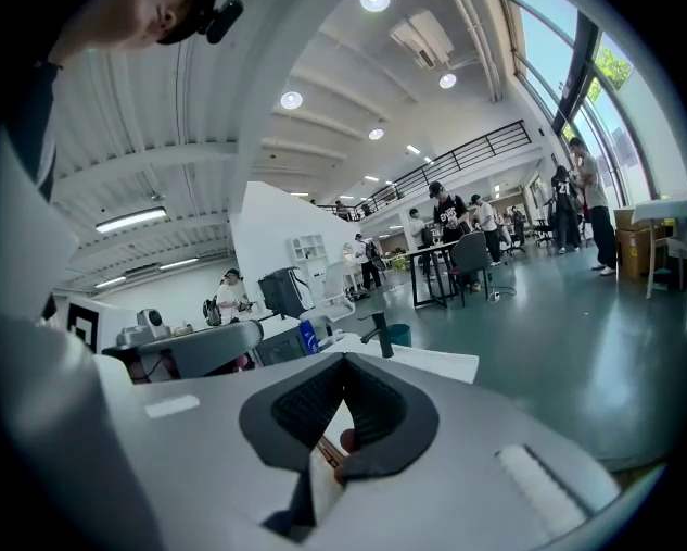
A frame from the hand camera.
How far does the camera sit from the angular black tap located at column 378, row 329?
0.55 m
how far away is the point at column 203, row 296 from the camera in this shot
4.24 m
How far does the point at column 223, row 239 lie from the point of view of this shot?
3.98 m
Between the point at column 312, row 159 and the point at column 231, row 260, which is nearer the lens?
The point at column 231, row 260
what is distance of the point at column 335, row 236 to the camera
4.95 m
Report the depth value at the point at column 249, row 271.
2.78 m
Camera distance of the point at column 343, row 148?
5.96 m
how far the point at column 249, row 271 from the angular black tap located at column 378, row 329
2.92 m
